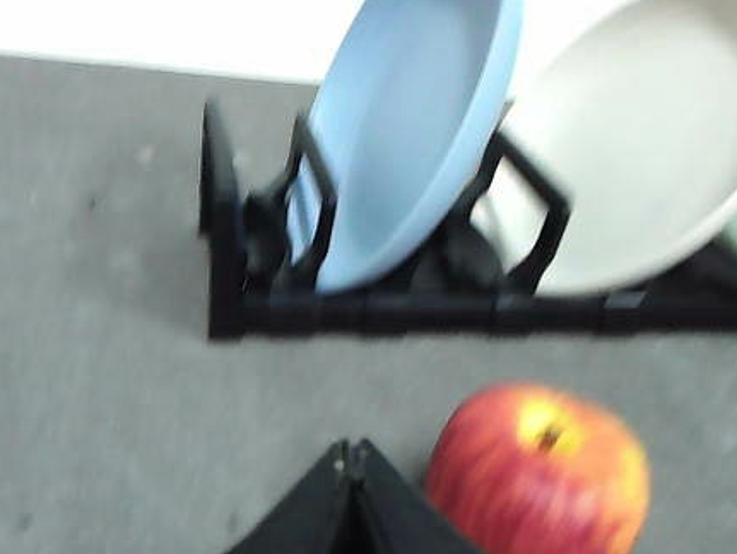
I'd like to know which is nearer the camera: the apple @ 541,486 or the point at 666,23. apple @ 541,486
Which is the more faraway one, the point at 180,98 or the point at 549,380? point at 180,98
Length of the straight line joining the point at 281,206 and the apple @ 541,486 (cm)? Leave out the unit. 26.3
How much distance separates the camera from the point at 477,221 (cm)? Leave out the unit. 49.3
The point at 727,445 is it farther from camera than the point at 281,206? No
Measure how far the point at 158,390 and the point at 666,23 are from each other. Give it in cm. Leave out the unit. 36.5
